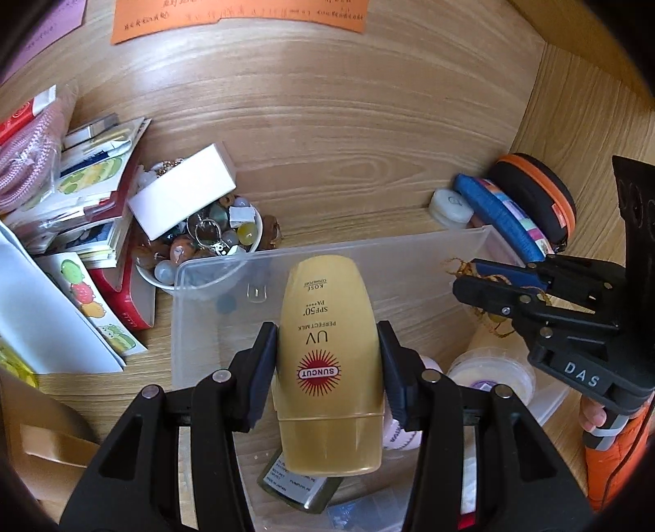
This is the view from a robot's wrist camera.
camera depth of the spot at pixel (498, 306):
11.7 cm
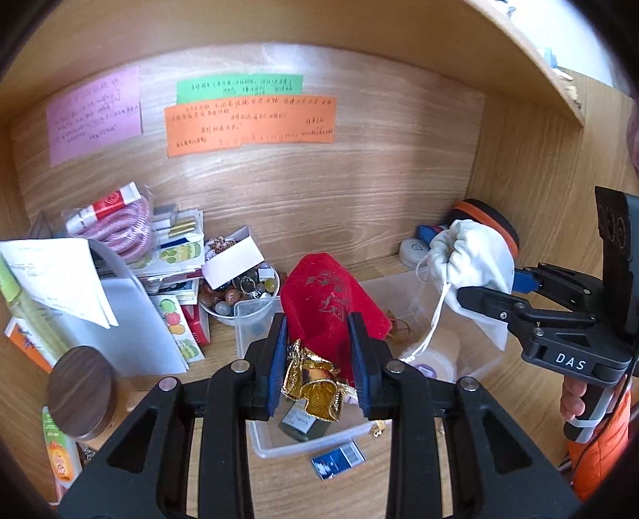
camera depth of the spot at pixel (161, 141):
21.5 cm
